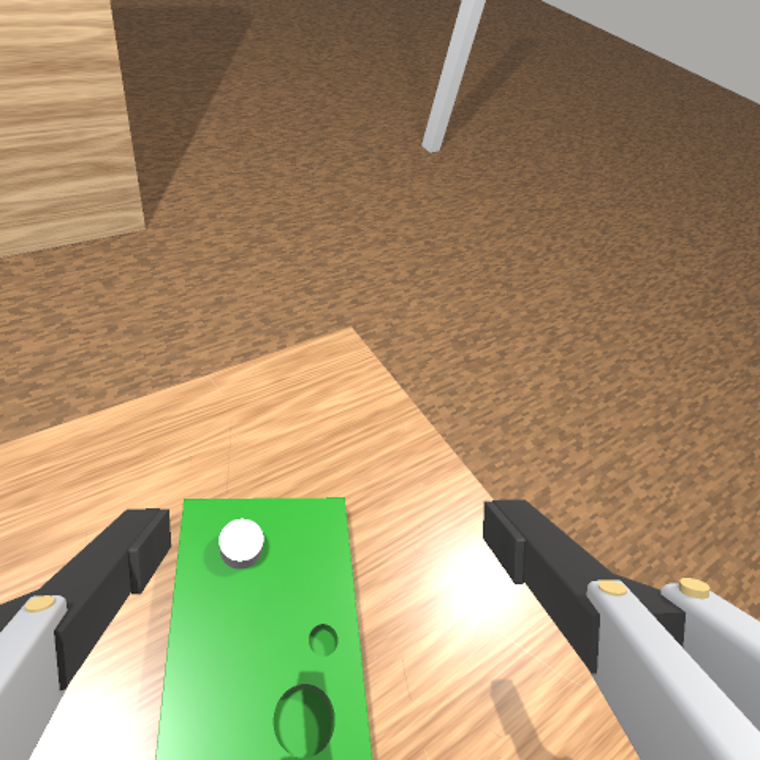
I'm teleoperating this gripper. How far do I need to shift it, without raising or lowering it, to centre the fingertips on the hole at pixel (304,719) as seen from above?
approximately 2.7cm
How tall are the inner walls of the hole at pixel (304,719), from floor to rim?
approximately 1.3cm
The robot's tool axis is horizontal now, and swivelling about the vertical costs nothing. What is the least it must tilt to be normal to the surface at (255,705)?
approximately 90 degrees
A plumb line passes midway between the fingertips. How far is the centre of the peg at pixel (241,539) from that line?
approximately 8.0cm
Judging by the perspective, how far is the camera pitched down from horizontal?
approximately 48 degrees
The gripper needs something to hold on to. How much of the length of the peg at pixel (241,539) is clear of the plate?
approximately 1.5cm
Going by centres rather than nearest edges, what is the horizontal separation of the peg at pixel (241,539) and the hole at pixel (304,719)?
approximately 10.7cm
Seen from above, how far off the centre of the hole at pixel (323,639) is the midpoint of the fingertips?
approximately 3.2cm
